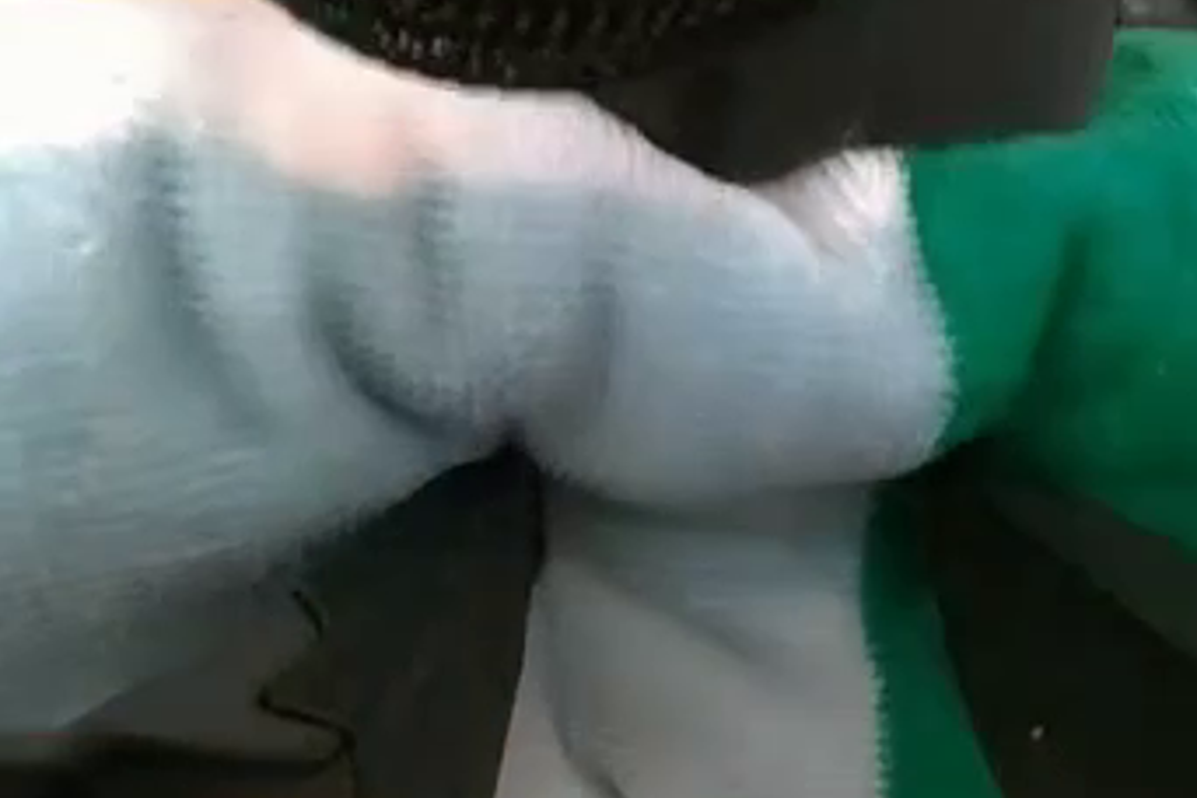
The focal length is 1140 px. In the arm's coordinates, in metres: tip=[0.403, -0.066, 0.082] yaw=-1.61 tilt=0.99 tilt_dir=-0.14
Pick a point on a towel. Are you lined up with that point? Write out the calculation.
Towel: pixel (691, 456)
Spot straight below the gripper: (755, 496)
Error right in the picture ~ -0.010 m
Error up in the picture ~ -0.005 m (measured parallel to the ground, though from here the point appears above the landing spot)
Picture right, in the arm's axes = (cos(yaw), sin(yaw)) = (cos(-1.61), sin(-1.61)) = (-0.039, -0.999)
Picture up, in the arm's axes = (-sin(yaw), cos(yaw)) = (0.999, -0.039)
Move = error right * picture right + error up * picture up = -0.010 * (-0.039, -0.999) + (-0.005) * (0.999, -0.039) = (-0.005, 0.010) m
Goal = tip + move = (0.403, -0.066) + (-0.005, 0.010) = (0.398, -0.056) m
Distance to move = sqrt((-0.005)**2 + 0.010**2) = 0.011 m
Lined up (within 0.02 m)? 0.011 < 0.02, so yes
